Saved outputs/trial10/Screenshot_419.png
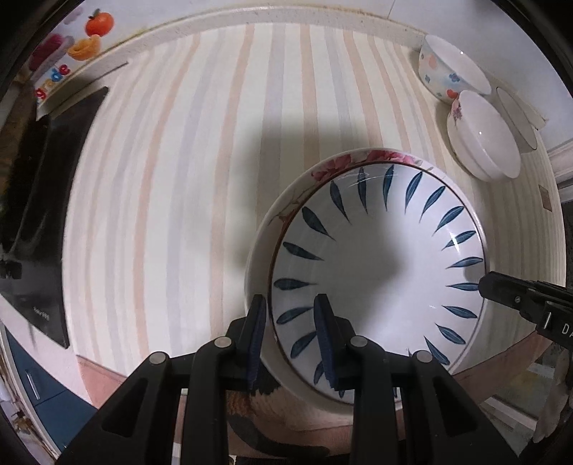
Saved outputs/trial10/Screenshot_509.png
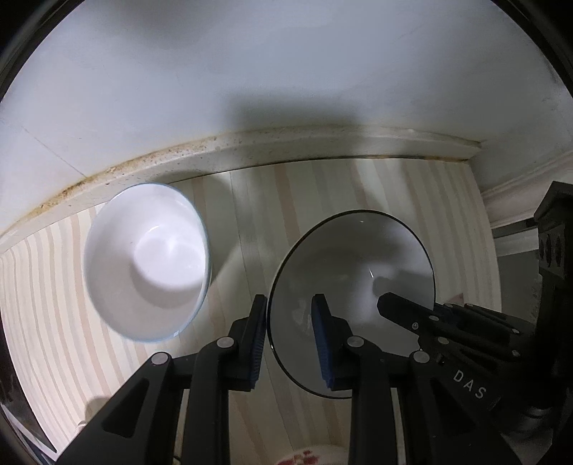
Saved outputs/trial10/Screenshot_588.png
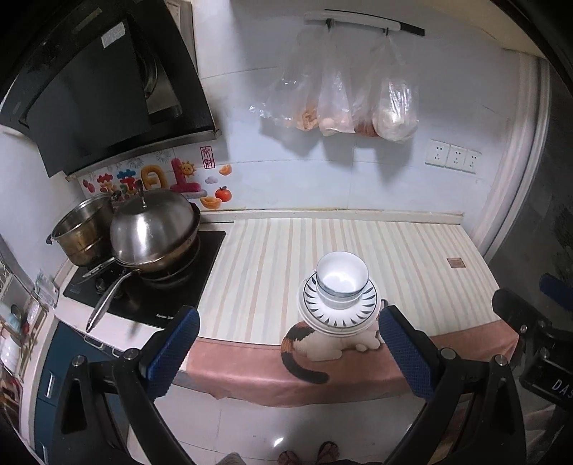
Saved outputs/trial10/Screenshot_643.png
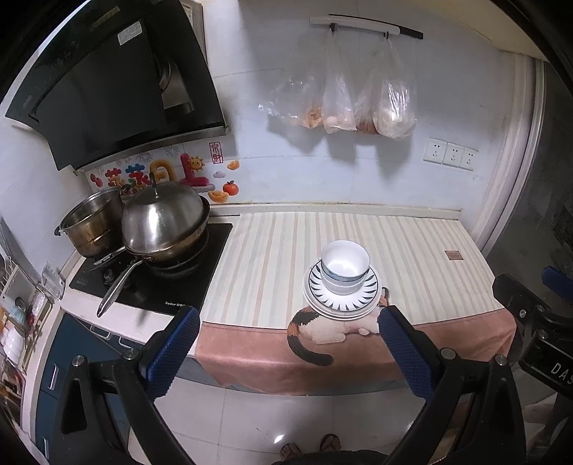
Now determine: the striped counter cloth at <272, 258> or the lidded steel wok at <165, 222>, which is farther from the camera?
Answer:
Probably the striped counter cloth.
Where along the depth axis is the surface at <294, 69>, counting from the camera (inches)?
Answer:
Estimated at 17.3 in.
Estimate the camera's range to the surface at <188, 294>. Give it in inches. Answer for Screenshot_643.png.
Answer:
22.5 in.
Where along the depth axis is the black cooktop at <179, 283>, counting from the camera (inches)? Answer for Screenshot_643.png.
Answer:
It's about 23.6 in away.
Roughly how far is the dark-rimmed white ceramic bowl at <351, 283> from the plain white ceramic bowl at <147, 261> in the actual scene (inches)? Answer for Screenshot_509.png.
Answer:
Roughly 7.5 in in a straight line.
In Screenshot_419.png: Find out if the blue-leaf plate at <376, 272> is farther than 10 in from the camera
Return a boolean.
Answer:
False
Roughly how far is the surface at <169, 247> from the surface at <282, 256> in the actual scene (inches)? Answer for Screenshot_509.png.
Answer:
roughly 4.4 in
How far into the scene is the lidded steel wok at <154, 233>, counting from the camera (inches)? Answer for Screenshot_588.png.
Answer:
The lidded steel wok at <154, 233> sits about 18.7 in away.
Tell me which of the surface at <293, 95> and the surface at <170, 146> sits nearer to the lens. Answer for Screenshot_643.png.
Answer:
Looks like the surface at <293, 95>.
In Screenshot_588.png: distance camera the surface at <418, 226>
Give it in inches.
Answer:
29.7 in, roughly.
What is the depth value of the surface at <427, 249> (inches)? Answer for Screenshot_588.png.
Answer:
26.1 in, roughly.
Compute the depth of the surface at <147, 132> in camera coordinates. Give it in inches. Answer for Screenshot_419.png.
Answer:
7.3 in.
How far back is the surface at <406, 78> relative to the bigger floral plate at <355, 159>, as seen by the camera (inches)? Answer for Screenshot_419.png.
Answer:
Depth difference is 2.5 in.
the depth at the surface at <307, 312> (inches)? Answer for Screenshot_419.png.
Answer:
It's roughly 5.4 in from the lens.
